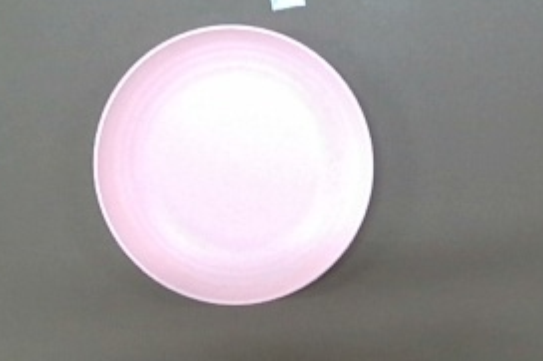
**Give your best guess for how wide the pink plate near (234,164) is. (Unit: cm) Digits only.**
19.8

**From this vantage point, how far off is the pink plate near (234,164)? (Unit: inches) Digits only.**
22.2

